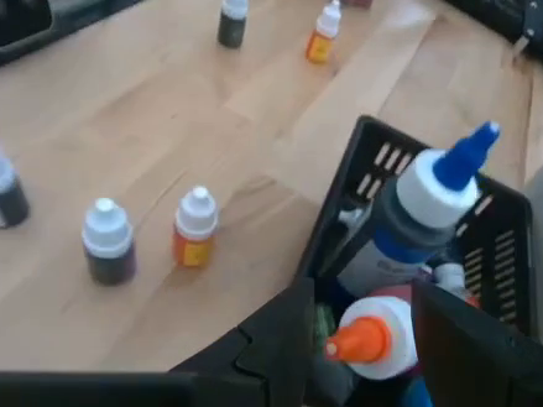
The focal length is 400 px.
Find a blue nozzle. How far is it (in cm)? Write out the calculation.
Pixel: (458, 165)
Endpoints: (442, 183), (499, 126)
Size in pixels = √((499 - 442)² + (183 - 126)²) = 81 px
Real size ≈ 2.6 cm
Distance from the camera = focal length · real size / size in pixels = 400 · 2.6 / 81 = 12.8 cm
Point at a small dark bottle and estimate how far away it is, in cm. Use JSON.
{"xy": [109, 249], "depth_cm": 15.6}
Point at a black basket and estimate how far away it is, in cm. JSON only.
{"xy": [494, 228], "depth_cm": 23.8}
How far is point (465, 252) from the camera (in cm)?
25.0
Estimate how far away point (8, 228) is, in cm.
17.7
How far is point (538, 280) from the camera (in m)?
0.221
